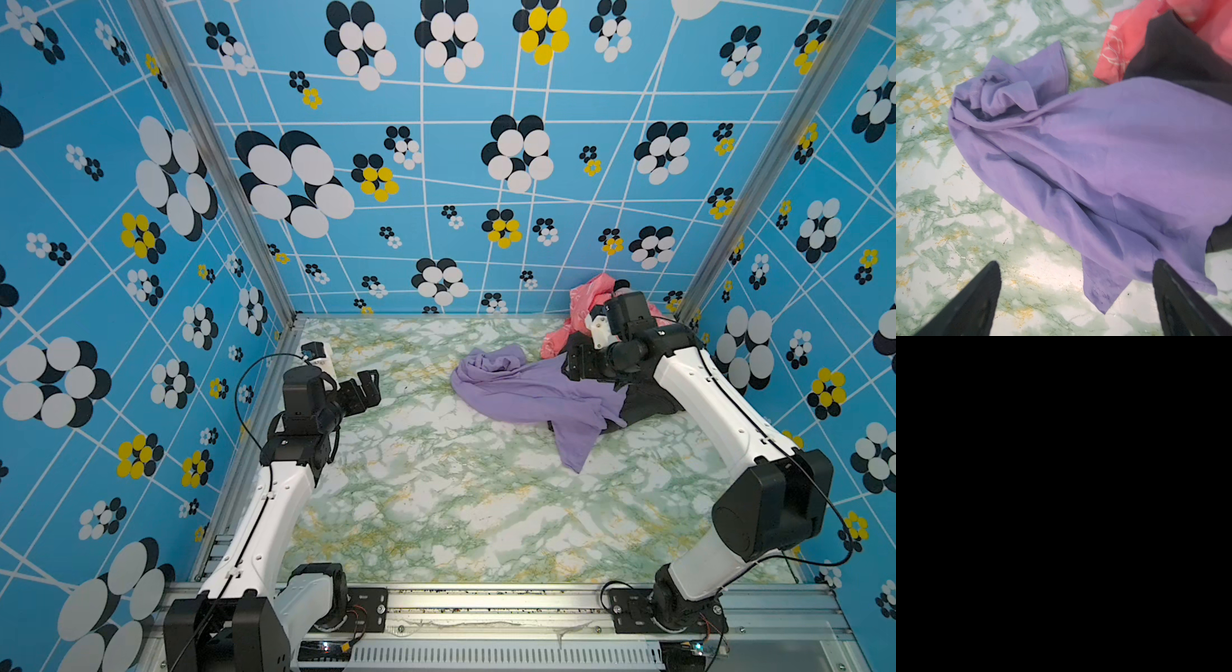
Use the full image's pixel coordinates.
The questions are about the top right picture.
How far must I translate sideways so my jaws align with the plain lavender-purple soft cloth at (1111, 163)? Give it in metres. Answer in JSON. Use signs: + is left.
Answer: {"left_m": -0.042}
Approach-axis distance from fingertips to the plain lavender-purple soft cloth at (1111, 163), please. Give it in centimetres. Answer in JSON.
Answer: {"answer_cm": 11.7}
